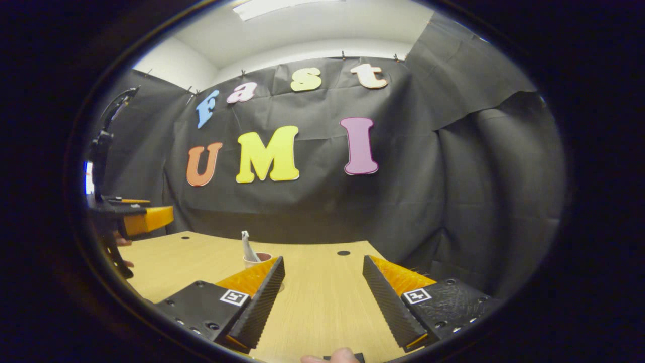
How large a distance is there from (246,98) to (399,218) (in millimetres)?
1263

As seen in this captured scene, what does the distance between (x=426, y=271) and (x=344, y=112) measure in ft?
3.501

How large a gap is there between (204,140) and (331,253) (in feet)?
3.816

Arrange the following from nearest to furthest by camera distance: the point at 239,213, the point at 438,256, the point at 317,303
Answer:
1. the point at 317,303
2. the point at 438,256
3. the point at 239,213

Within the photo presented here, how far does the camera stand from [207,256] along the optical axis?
496 millimetres

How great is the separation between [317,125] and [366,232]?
2.176ft

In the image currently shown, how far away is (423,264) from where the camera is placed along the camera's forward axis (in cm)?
61.9

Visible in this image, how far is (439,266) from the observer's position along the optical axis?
1.818ft

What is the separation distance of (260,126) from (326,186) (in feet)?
1.880

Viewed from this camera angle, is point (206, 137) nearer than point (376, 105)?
No

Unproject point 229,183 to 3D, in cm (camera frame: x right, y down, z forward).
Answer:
(-54.2, -1.7, 81.7)

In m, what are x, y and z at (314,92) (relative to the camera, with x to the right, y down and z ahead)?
(-0.060, -0.654, 0.839)

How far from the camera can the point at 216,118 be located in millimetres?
897

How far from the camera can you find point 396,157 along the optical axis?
2.303ft

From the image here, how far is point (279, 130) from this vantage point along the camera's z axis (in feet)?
2.716

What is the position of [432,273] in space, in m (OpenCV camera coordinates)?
(0.564, 0.513, 0.577)

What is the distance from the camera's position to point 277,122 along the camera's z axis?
0.843m

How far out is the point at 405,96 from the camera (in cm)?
69.4

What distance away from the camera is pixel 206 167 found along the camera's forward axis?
854 millimetres

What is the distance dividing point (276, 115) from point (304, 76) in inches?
15.56

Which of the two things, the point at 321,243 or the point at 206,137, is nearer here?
the point at 321,243

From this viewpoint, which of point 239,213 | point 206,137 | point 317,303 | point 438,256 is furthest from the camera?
point 206,137

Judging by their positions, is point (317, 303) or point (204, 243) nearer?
point (317, 303)
